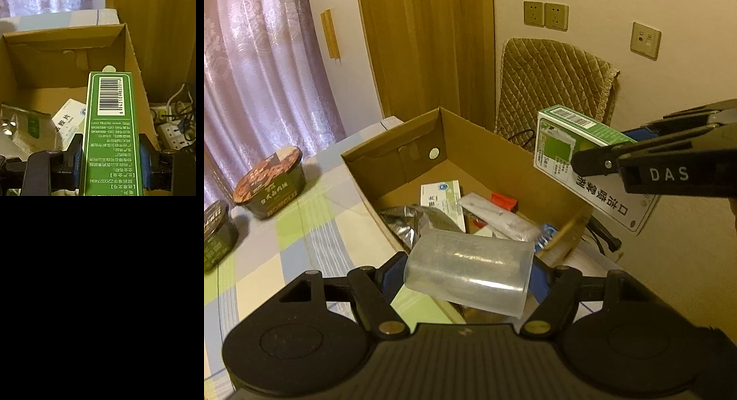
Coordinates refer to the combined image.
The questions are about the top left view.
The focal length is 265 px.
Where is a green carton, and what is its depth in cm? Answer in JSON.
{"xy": [111, 135], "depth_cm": 12.6}
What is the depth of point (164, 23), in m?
0.795
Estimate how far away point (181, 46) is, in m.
0.863
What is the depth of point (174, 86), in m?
0.976
